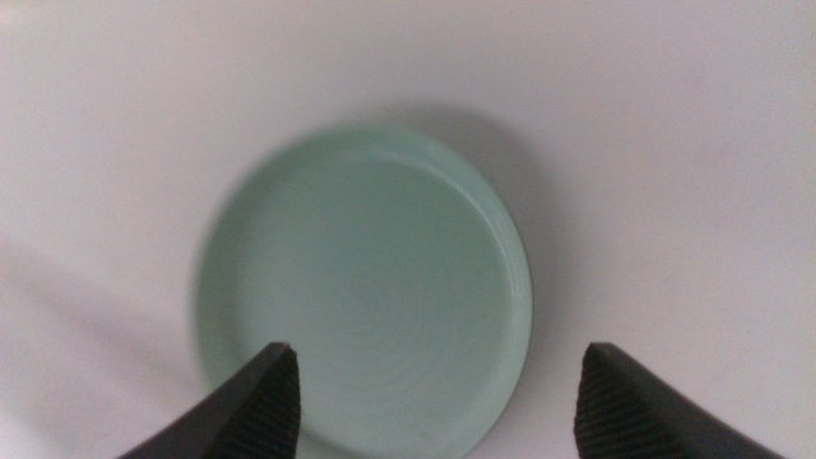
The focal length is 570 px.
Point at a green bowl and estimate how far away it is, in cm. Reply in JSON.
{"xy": [364, 263], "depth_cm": 30.7}
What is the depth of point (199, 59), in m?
0.38
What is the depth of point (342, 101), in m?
0.33
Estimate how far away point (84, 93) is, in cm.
40.5
